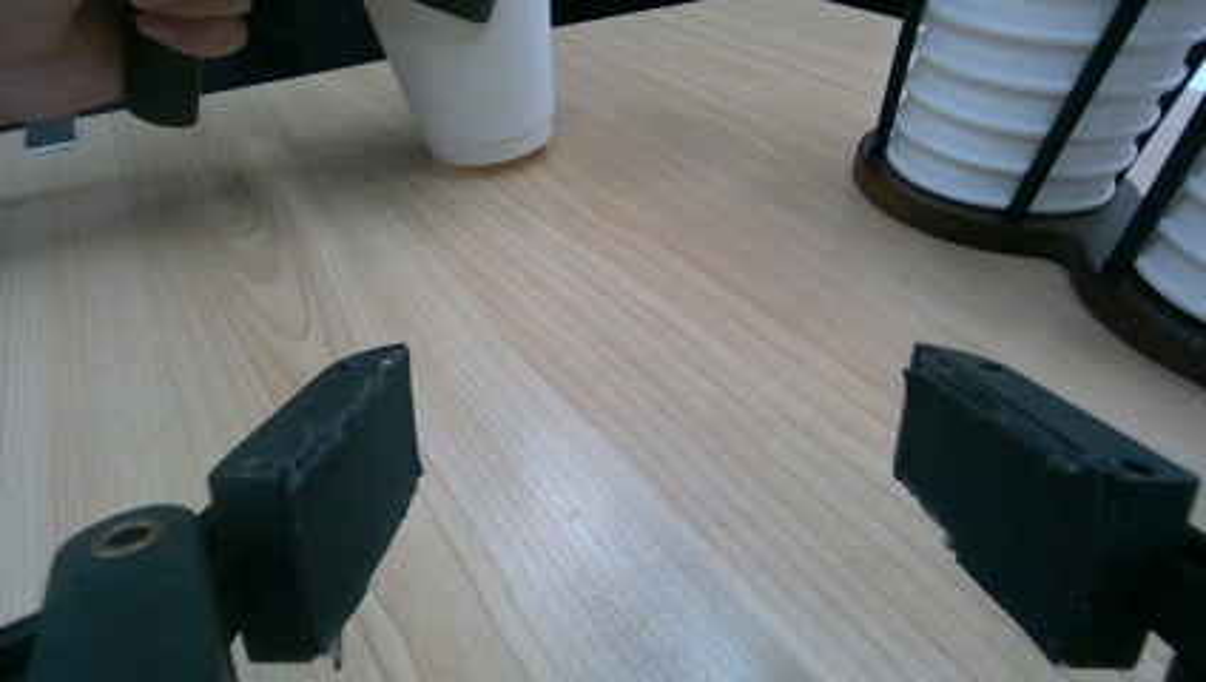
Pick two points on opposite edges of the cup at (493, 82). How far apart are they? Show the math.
Actual size ~ 6.6 cm
Edge pixels: (399, 82), (553, 82)
Size in pixels = 553 - 399 = 154 px
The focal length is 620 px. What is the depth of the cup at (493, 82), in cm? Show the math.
Distance from the camera = focal length * actual size / size in pixels = 620 * 6.6 / 154 = 26.6 cm
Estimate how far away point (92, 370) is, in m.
0.187
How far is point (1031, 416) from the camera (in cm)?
7.3
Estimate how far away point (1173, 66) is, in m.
0.195
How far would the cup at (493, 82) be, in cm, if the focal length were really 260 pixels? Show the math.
Distance from the camera = focal length * actual size / size in pixels = 260 * 6.6 / 154 = 11.1 cm
